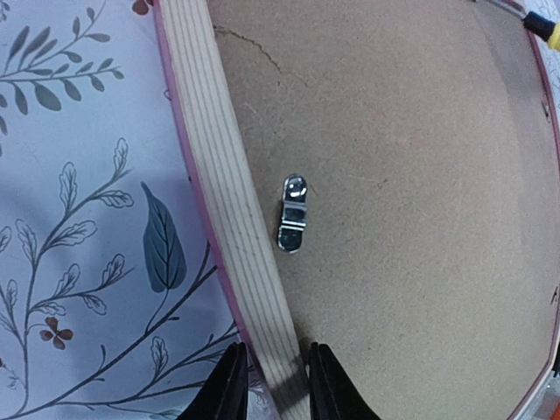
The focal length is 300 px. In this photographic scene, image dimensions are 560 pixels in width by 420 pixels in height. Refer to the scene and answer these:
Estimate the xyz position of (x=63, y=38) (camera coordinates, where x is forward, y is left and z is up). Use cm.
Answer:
(7.4, 7.5, 5.8)

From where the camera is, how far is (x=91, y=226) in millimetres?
82

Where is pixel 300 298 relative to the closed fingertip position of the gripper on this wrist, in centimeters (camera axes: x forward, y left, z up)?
(0.1, -0.7, 2.1)

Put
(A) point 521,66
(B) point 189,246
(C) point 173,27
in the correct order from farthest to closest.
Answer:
(A) point 521,66 → (B) point 189,246 → (C) point 173,27

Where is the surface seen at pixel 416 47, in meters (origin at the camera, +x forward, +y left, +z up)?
(0.114, -0.064, 0.073)

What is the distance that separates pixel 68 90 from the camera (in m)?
0.077

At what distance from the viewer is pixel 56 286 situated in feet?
0.251

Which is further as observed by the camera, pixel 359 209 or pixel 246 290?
pixel 359 209

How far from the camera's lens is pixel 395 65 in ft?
0.354

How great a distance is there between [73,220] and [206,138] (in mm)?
51

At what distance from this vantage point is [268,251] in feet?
0.272

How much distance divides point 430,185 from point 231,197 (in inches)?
3.42

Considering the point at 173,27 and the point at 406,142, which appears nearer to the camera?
the point at 173,27

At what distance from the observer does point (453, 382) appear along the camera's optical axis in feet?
0.441

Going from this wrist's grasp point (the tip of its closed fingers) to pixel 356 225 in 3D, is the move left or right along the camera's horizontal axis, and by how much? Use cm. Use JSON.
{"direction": "right", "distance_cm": 2.7}

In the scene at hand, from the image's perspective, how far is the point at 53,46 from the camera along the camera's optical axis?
7.3 cm

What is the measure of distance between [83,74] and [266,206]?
7.6 cm

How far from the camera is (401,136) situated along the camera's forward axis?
109 millimetres

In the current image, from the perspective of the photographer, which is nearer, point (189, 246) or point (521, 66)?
point (189, 246)

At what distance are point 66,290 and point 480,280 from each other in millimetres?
192

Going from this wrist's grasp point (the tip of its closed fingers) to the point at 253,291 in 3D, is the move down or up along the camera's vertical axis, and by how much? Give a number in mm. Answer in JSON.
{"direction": "up", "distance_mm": 28}

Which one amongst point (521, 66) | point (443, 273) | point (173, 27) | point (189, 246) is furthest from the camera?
point (521, 66)

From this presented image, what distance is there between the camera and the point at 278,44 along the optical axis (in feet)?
0.292

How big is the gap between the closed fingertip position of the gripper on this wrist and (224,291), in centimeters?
2.9

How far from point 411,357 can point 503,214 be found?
0.103 m

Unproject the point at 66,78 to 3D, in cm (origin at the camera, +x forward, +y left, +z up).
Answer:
(7.6, 7.0, 4.2)

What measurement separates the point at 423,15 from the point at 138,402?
8.40 inches
